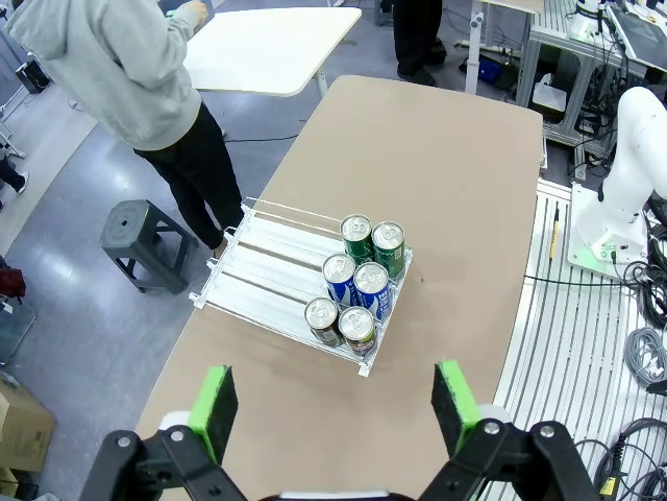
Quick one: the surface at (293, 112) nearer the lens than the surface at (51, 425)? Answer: No.
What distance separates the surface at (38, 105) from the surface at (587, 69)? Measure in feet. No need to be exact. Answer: 18ft.
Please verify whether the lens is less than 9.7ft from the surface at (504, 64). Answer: Yes.
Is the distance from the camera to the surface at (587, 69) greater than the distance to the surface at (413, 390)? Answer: Yes.
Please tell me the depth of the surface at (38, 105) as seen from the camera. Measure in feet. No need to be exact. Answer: 11ft.
